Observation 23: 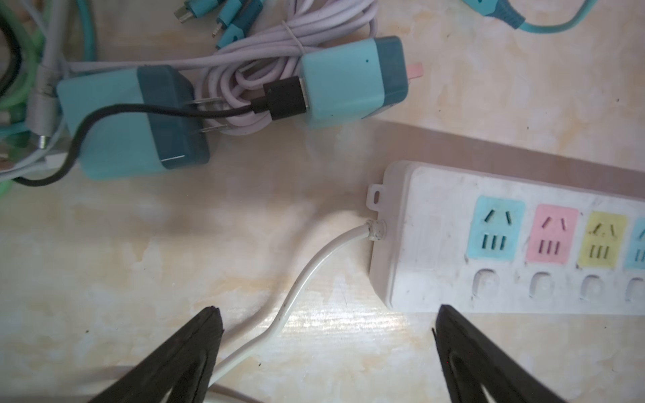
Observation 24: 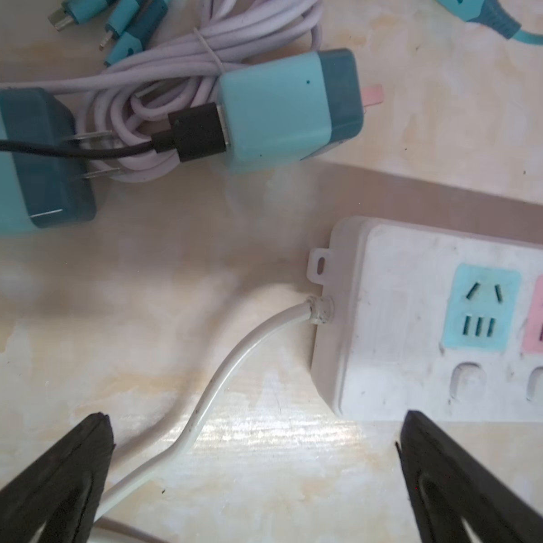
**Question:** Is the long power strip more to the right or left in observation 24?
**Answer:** right

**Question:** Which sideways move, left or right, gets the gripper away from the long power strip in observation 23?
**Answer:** left

